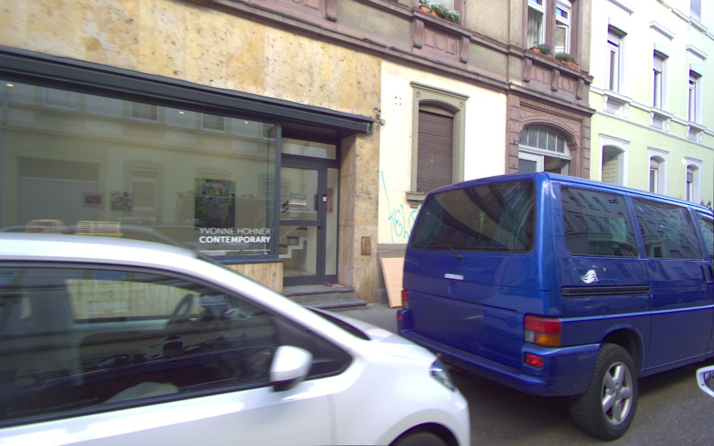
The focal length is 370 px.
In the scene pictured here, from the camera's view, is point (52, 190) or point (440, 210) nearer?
point (440, 210)

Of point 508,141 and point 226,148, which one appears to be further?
point 226,148

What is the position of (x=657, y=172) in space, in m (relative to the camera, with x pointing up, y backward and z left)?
(1.71, -12.21, -9.94)

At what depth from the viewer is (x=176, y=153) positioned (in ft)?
31.4

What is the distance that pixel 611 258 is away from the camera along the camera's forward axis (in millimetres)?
2857

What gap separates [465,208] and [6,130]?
999 centimetres

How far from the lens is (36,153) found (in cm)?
820

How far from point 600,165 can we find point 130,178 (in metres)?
13.3

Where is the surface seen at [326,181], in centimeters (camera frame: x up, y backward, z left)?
(86, -738, 67)

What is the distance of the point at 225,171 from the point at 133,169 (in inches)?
85.9

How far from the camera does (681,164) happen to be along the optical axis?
13241 millimetres

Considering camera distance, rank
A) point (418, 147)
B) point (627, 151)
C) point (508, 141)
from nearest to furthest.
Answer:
point (418, 147) < point (508, 141) < point (627, 151)

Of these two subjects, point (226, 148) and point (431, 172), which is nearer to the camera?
point (431, 172)

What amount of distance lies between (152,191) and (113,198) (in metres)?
0.85

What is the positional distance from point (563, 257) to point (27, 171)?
10540 millimetres

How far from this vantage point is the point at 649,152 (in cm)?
1180

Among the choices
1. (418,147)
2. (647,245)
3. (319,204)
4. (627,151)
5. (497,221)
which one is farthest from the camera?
(627,151)

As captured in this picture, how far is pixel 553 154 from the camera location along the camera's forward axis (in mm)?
9506

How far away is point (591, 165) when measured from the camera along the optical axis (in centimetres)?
1006

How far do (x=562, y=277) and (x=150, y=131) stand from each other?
9.88 metres

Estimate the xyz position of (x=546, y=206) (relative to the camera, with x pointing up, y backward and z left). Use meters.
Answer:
(0.13, -2.60, -1.32)

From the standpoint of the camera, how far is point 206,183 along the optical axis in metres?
9.95

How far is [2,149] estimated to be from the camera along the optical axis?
7.93m
